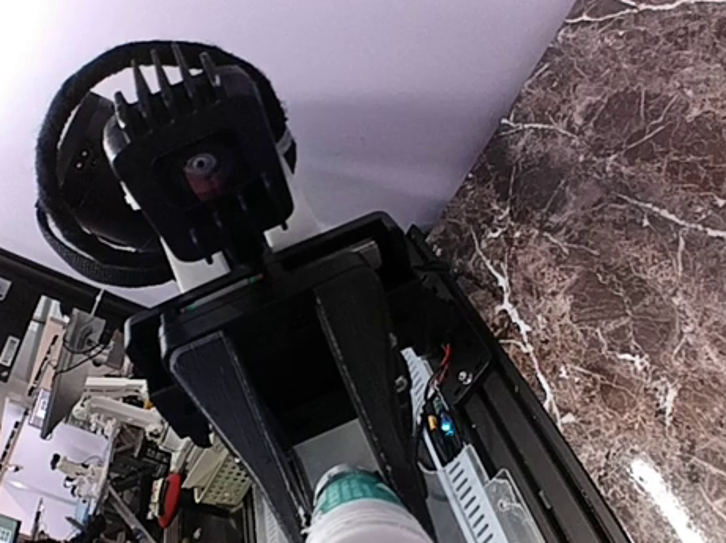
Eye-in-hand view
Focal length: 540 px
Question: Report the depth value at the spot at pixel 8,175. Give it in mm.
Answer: 605 millimetres

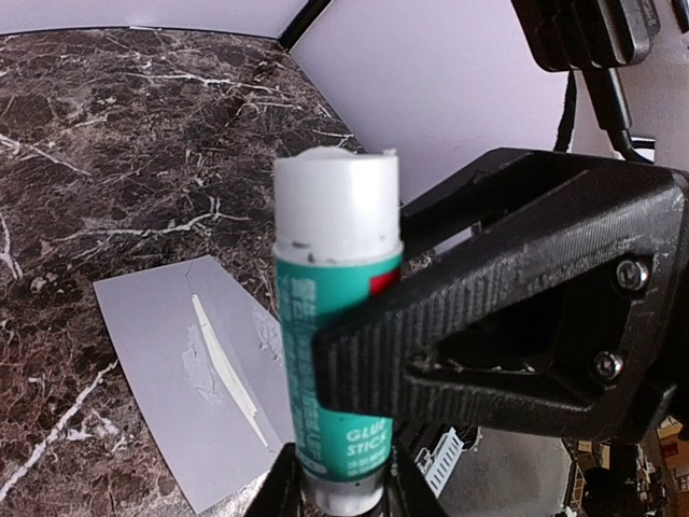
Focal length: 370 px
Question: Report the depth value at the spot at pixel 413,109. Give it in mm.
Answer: 699 millimetres

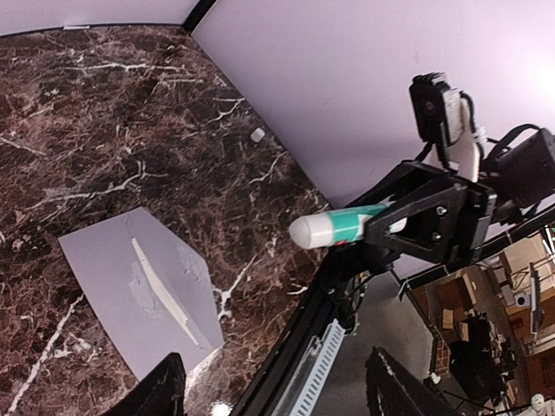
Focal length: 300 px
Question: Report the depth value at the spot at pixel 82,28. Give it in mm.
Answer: 450 millimetres

